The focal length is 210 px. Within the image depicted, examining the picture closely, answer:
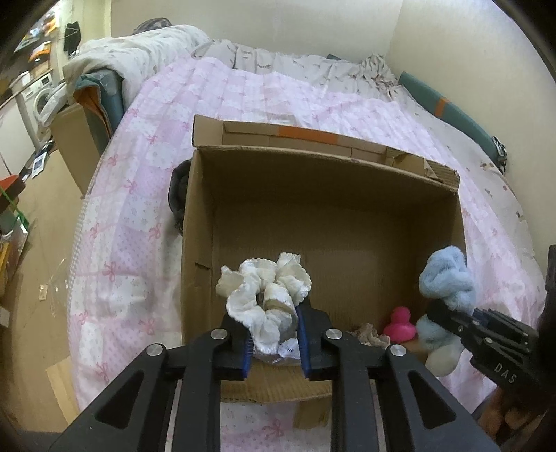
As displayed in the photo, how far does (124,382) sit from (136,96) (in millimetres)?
522

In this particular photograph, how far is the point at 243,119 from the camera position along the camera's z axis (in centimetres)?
47.4

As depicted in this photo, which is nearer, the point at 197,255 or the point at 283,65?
the point at 197,255

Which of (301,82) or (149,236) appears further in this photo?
(301,82)

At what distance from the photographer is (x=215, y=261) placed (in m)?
0.227

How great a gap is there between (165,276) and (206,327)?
9.4 centimetres

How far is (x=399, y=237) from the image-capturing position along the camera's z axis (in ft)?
0.884

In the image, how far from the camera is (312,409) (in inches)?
6.72

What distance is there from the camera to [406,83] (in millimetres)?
968

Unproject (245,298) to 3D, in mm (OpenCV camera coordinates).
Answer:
(-13, 28, 93)

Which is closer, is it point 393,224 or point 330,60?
point 393,224

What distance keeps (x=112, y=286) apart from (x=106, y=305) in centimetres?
2.5

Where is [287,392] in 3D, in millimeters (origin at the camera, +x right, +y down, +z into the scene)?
(9, 116, 128)

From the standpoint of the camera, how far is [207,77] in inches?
19.72

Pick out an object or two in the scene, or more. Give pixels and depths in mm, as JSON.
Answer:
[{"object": "white frilly scrunchie", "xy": [266, 296], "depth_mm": 100}, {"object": "bed", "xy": [139, 195], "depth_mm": 271}, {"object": "cardboard box", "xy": [313, 209], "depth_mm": 256}]

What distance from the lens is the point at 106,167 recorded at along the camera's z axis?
0.274 meters

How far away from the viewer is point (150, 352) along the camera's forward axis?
6.2cm

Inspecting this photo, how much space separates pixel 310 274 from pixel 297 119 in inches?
14.66
